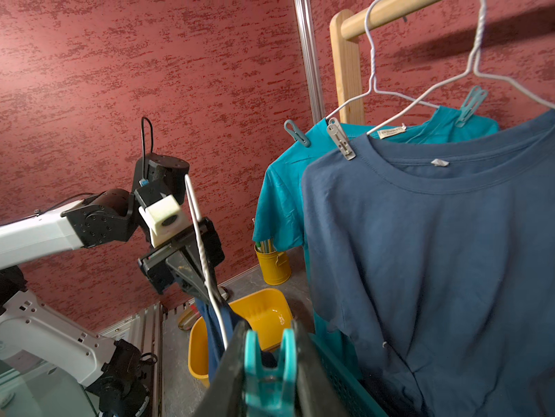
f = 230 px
At what distance from the camera does the cream woven label @ (390,131) appear? 39.8 centimetres.
Quick one: how much further out is the spot at pixel (389,361) than the teal plastic clothespin @ (270,392)? 32.3 centimetres.
Say whether the small white tag @ (440,162) sits closer to the lens than the spot at pixel (92,142) does. Yes.
Please report the distance between the lens and the spot at pixel (499,46). 37.1 centimetres.
Which is the more faraway one, the spot at pixel (335,155) or the spot at pixel (244,165)? The spot at pixel (244,165).
In the actual world, the spot at pixel (305,29) is how far from the teal plastic clothespin @ (270,392)? 86.2 centimetres.
Judging from the image, how far is the small white tag @ (440,162) from the spot at pixel (213,153)? 59.6 centimetres.
